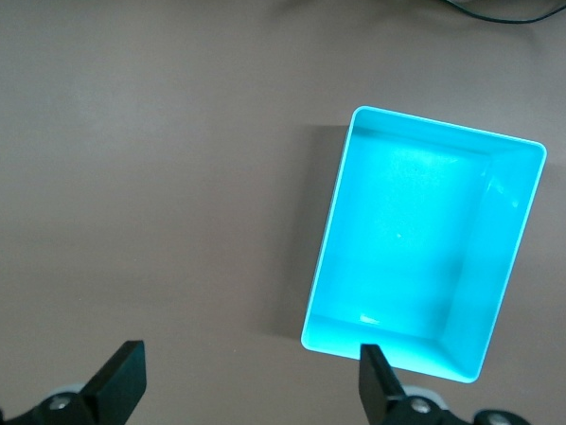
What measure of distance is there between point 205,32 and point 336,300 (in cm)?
45.1

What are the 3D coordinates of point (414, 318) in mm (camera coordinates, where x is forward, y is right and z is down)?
(576, 207, 168)

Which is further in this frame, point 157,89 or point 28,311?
point 28,311

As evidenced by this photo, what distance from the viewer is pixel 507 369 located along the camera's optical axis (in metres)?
0.581

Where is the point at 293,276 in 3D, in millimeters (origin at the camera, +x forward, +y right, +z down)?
(576, 17, 101)

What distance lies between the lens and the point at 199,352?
59.6 cm

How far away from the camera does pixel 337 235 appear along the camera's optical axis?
56.6 centimetres

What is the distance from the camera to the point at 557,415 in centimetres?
58.7

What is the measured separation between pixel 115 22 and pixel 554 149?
2.213ft

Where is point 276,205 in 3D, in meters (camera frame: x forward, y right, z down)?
(0.564, -0.010, -0.010)

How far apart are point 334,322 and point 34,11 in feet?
2.141

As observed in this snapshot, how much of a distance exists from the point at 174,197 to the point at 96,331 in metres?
0.265

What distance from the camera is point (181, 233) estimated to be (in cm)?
57.3

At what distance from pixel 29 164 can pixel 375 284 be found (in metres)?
0.574

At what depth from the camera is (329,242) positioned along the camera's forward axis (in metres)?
0.568

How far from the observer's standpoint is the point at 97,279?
58.7cm

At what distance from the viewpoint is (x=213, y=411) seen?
607 mm

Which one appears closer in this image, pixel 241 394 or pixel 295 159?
pixel 295 159

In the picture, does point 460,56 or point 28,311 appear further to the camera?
point 28,311

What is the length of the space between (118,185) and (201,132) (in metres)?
0.155

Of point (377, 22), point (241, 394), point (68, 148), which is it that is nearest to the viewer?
point (377, 22)

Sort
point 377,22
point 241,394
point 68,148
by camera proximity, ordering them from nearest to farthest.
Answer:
point 377,22 < point 68,148 < point 241,394

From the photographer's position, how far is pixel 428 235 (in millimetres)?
561
